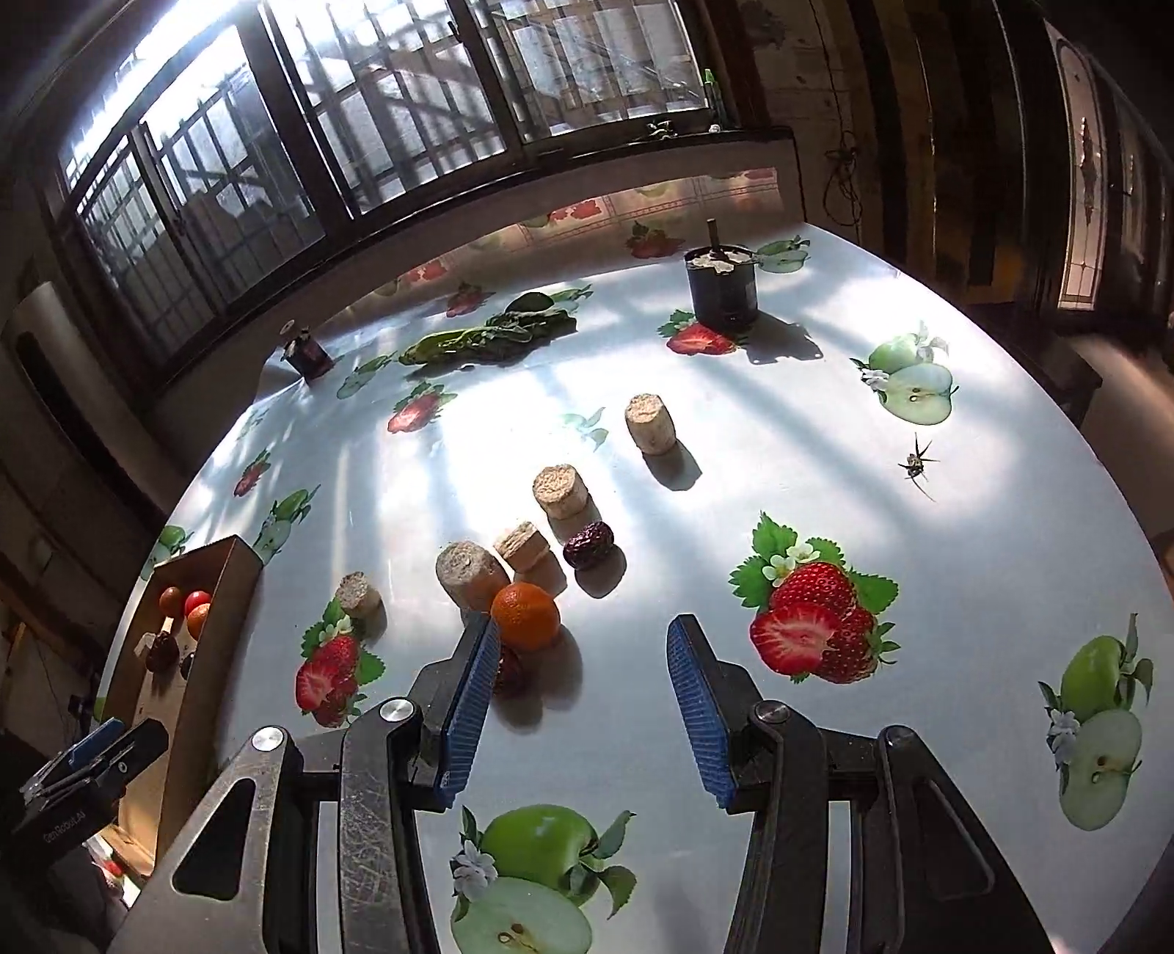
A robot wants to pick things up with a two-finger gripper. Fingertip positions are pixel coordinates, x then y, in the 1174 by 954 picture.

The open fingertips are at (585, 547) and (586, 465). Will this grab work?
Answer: No

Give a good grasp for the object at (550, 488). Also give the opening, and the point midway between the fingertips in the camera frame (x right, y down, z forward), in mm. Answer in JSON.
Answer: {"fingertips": [[525, 519], [603, 482]], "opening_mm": 49, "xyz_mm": [-9, -3, 254]}

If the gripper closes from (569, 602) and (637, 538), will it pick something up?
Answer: No

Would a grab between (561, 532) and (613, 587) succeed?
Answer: Yes

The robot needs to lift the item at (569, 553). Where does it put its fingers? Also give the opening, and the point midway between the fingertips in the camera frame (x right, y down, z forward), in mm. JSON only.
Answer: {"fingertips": [[567, 531], [619, 576]], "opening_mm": 42, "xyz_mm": [6, 23, 226]}

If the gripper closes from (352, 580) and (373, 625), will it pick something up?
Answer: Yes

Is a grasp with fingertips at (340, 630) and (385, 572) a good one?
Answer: Yes

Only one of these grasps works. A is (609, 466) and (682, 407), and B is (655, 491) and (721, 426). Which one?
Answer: A

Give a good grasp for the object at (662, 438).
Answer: [[615, 445], [692, 428]]

